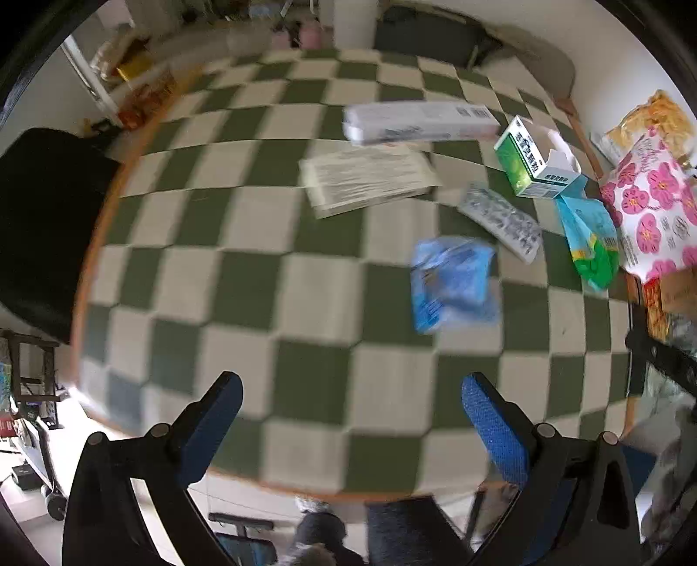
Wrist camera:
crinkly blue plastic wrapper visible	1
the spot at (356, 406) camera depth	21 cm
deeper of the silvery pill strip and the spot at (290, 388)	The silvery pill strip
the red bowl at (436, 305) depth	No red bowl in this image
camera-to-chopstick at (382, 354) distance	Chopstick not visible
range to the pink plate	Pink plate not visible
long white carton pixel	(417, 122)
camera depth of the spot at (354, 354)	22 cm
